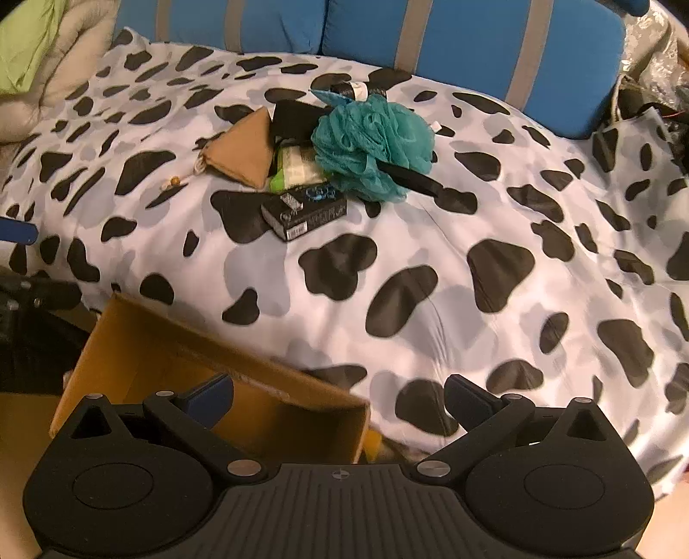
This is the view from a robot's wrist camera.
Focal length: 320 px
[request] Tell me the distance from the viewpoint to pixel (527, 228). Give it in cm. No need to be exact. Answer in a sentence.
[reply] The depth is 32 cm.
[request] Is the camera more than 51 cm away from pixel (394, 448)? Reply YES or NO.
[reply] NO
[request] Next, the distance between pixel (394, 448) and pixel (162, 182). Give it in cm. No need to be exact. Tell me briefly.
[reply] 42 cm or so.
